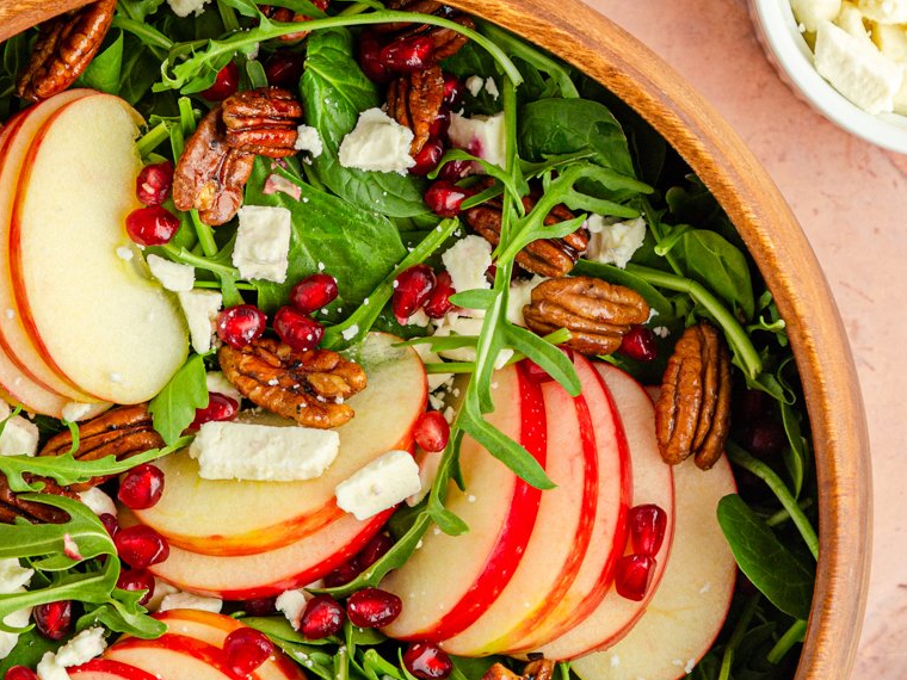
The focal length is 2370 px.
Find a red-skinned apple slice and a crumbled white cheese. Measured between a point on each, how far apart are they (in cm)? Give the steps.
Red-skinned apple slice: at (90, 260), depth ≈ 49.5 cm
Crumbled white cheese: at (264, 451), depth ≈ 50.1 cm
Difference across the image ≈ 5.4 cm
Depth difference = 50.1 - 49.5 = 0.6 cm
Distance = √(difference across the image² + depth difference²) = √(5.4² + 0.6²) = 5.4 cm
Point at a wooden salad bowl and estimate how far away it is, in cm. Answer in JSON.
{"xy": [42, 2], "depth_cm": 46.6}
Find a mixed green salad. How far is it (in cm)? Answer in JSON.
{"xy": [351, 655], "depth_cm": 51.2}
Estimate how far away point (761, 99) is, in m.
0.562
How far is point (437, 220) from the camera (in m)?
0.514
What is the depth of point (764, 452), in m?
0.516
